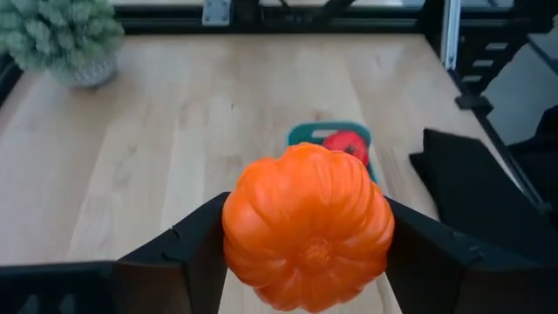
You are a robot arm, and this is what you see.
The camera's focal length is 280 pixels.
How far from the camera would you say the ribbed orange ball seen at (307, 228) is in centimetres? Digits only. 7.2
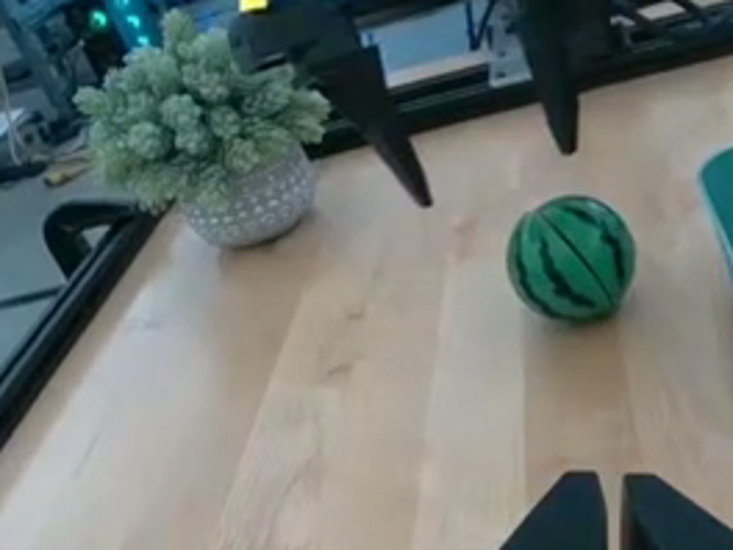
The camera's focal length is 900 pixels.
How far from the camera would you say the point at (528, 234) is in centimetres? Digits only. 42.0
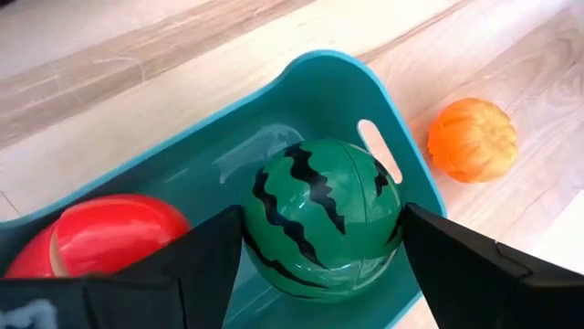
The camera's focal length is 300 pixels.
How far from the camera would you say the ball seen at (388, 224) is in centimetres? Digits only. 9.3
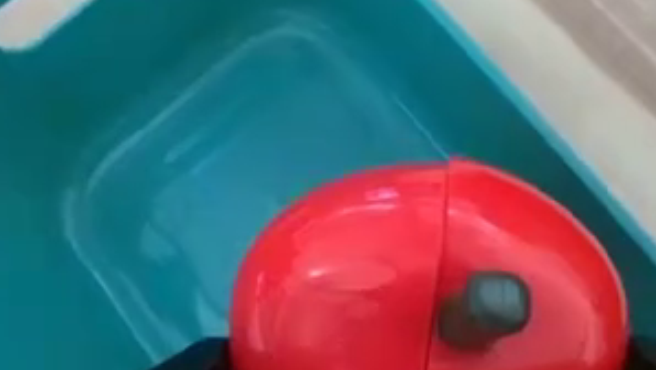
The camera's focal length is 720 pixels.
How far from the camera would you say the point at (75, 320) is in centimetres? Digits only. 15.2
